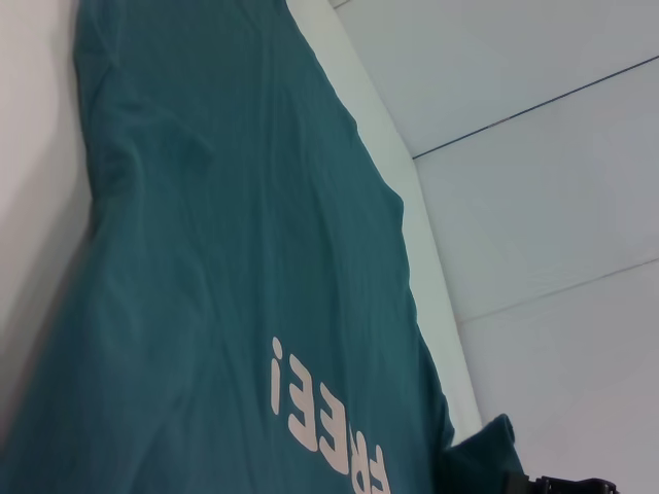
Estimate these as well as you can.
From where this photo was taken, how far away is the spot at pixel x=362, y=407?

47.1 cm

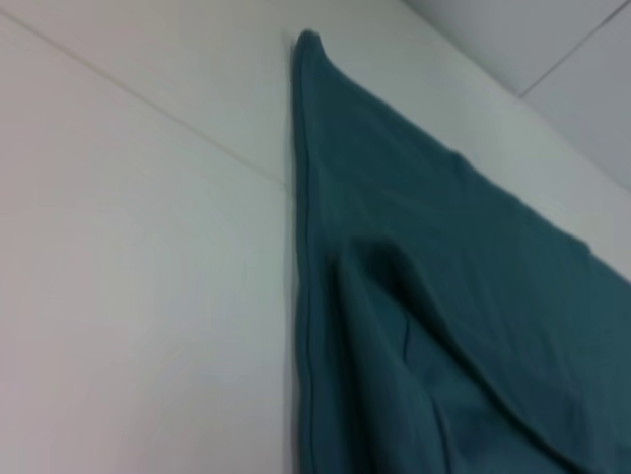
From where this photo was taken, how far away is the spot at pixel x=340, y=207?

36.3 cm

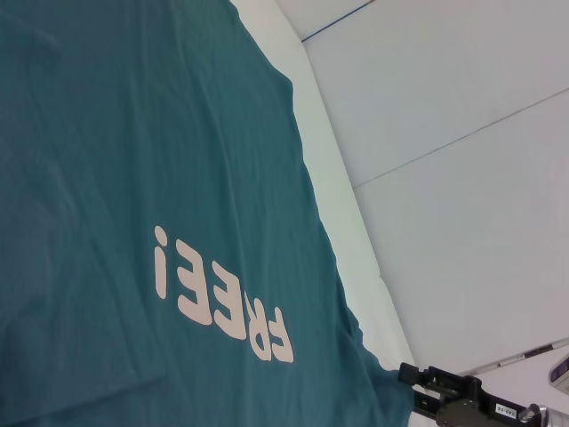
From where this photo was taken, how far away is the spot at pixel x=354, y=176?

107.4 cm

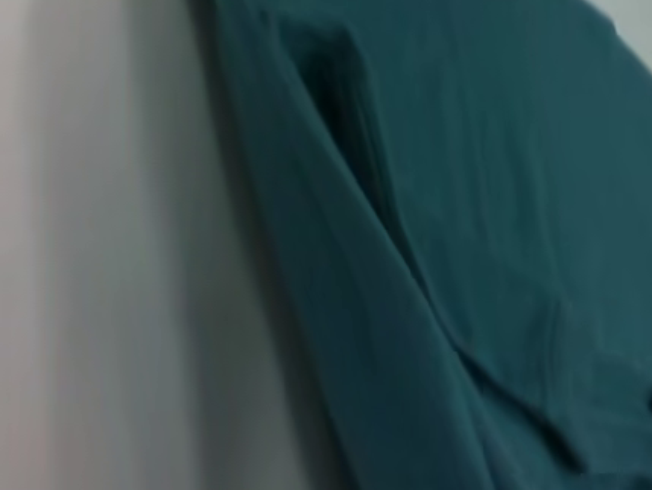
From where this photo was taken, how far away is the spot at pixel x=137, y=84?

25.1 cm

